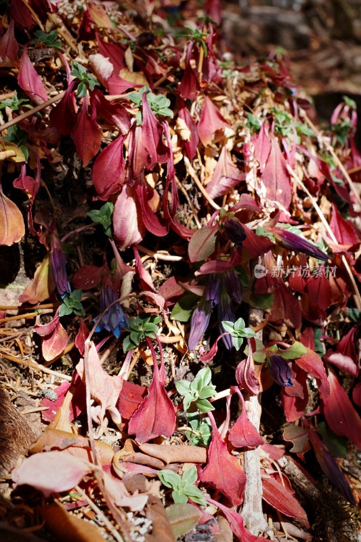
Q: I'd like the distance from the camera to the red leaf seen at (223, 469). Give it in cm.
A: 33.0 cm
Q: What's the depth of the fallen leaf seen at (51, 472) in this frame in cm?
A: 28.8 cm
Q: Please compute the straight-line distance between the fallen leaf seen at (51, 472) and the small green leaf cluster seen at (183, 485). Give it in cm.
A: 7.1 cm
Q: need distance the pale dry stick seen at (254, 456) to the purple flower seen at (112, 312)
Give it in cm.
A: 11.4 cm
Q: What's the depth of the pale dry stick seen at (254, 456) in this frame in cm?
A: 34.4 cm
